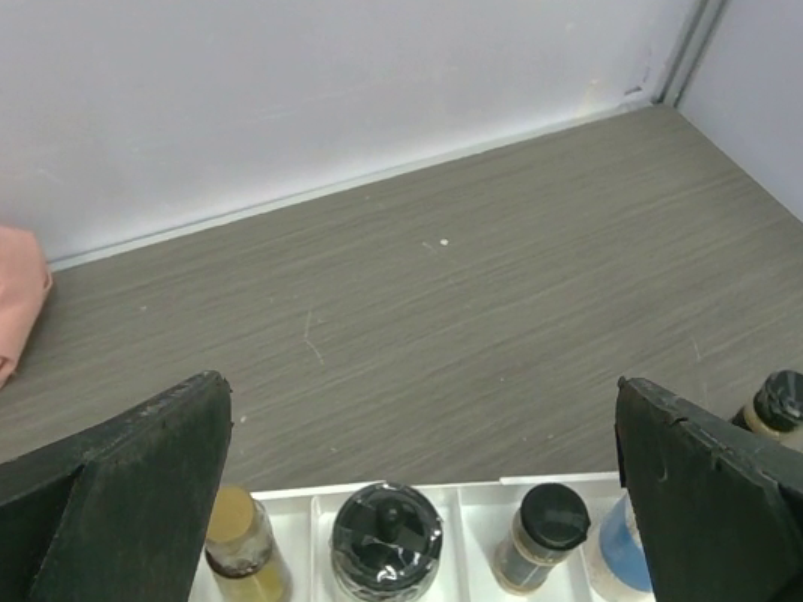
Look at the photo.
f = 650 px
Horizontal alignment with the tiny dark black-capped bottle located at <785, 404> requires moving which way, left or right?
Answer: right
From the fingertips, how far forward (along the gripper axis) is the tiny dark black-capped bottle located at <785, 404> (cm)?
Answer: 15.5 centimeters
